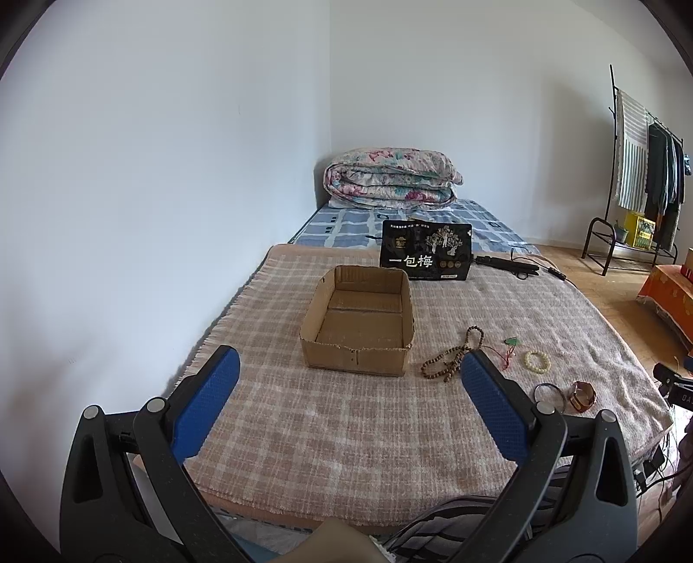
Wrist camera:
Give the depth of the empty cardboard box @ (357, 320) relative to the camera.

Maybe 520 millimeters.

Let me know the depth of the point at (168, 219).

Around 366 millimeters.

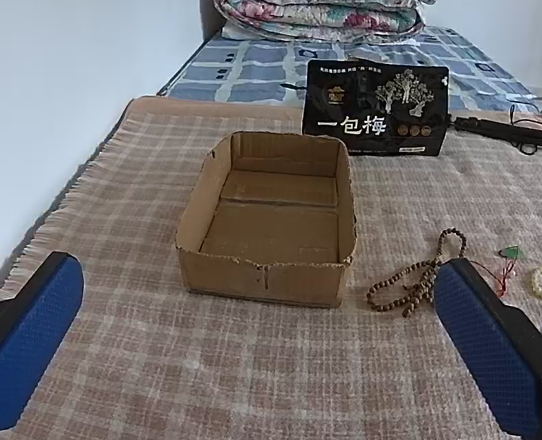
Give the depth of the black snack bag @ (375, 111) relative to the camera.

Maybe 639 millimeters.

Let me know the depth of the point at (112, 250).

Around 474 millimeters.

